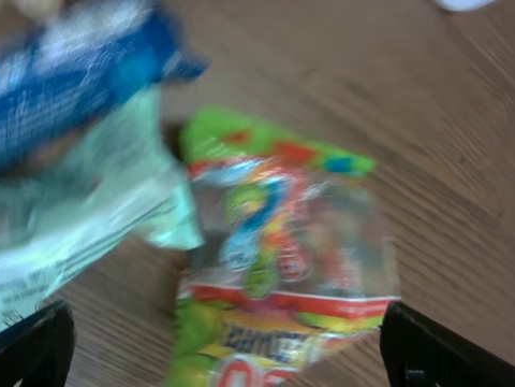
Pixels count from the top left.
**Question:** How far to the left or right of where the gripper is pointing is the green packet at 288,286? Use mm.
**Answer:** right 31

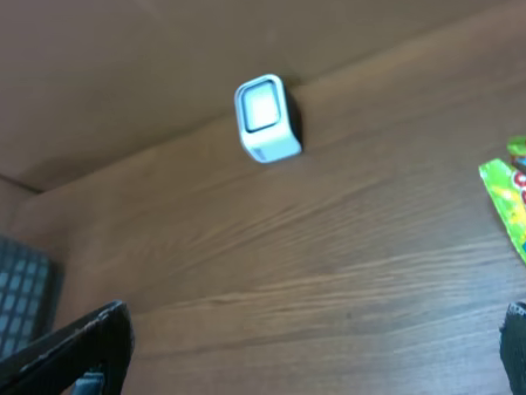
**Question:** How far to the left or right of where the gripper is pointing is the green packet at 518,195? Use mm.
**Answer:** right 217

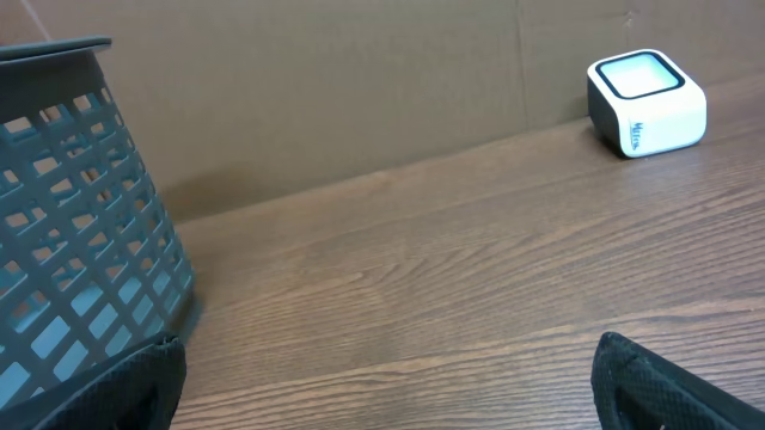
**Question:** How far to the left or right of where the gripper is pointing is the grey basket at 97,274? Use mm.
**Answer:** left 214

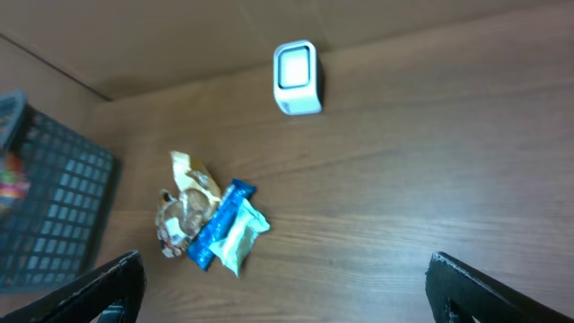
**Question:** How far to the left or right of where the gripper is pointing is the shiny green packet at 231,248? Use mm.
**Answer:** left 96

